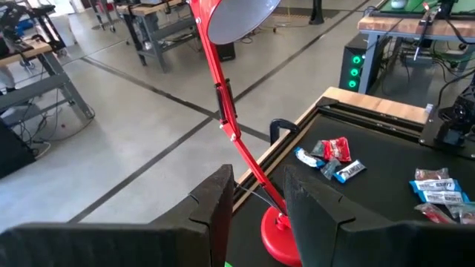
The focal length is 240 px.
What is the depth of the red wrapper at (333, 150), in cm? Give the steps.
Physical size ≈ 6.9 cm
Edge pixels: (324, 151), (349, 149)
Size in the image = sqrt((349 - 324)^2 + (151 - 149)^2) = 25 px
Depth = focal length * physical size / size in the image = 240 * 6.9 / 25 = 66.2 cm
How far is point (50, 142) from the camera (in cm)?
254.6
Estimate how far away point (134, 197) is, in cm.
179.8
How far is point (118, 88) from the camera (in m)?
3.333
